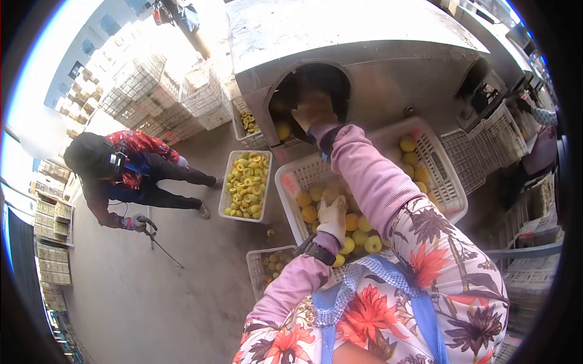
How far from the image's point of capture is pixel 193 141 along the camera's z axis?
1.978 m

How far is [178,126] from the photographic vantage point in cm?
175.5

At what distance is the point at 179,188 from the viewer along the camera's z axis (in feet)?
5.795

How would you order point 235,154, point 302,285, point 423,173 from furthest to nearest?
1. point 235,154
2. point 423,173
3. point 302,285

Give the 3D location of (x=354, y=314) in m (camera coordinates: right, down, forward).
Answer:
(0.092, 0.174, 0.190)

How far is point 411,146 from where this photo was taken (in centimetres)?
55.9

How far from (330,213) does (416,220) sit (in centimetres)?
20.5

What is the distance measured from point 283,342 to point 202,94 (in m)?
1.796

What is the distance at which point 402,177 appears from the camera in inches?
9.48

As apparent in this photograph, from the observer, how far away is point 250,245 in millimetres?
1432

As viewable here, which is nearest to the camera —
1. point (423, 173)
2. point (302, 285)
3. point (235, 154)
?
point (302, 285)

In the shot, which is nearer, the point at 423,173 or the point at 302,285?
the point at 302,285

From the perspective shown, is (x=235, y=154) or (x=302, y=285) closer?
(x=302, y=285)

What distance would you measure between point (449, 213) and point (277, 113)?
2.071 ft

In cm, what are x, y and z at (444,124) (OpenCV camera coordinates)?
(84.0, -31.4, 67.2)

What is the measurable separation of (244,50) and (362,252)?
652 millimetres

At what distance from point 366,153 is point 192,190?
1801 millimetres

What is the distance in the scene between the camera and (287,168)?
0.499 m

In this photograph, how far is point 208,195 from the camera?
165.5 cm

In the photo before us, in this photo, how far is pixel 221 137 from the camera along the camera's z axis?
1896 mm

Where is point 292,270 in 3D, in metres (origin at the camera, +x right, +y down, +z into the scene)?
(0.014, 0.164, 0.325)

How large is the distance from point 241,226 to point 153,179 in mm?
799
